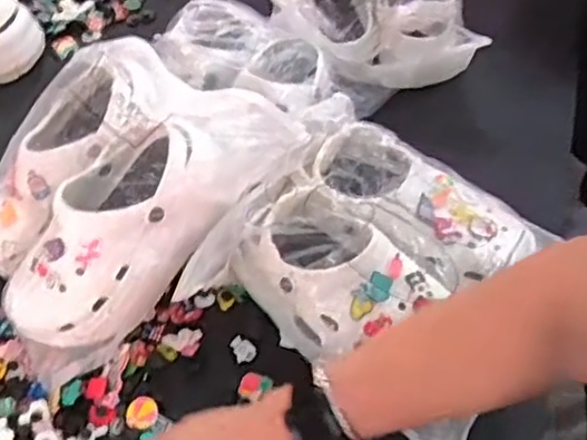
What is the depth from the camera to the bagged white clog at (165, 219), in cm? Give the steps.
Opposite edges: (247, 91), (24, 339)
Real span across the line of sight: about 32.0 cm
Span in the image = sqrt((247 - 24)^2 + (339 - 91)^2) = 334 px
Focal length: about 700 px
Distance from the camera = focal length * real span / span in the image = 700 * 32.0 / 334 = 67.1 cm
